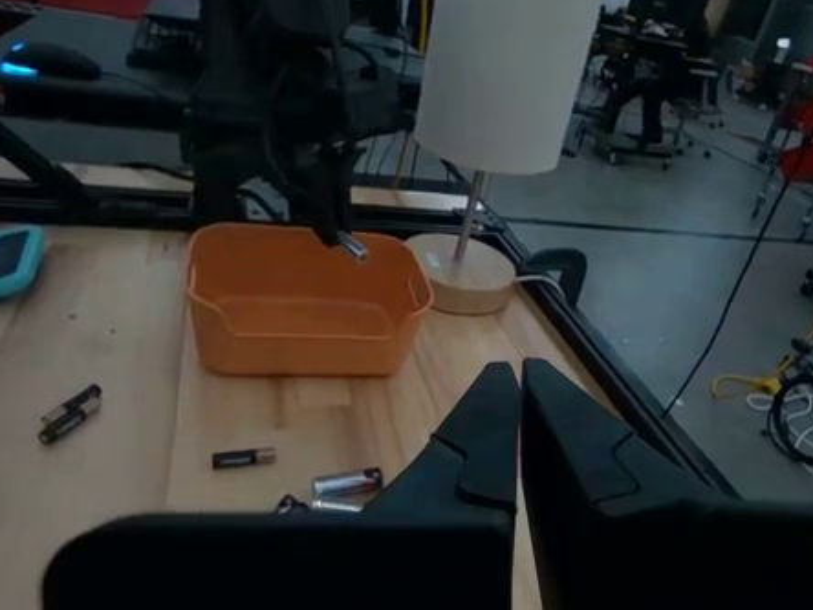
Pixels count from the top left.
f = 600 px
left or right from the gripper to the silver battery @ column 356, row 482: left
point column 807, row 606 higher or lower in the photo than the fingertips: lower
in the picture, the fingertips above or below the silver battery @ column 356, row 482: above
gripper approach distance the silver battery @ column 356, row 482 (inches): 9.7
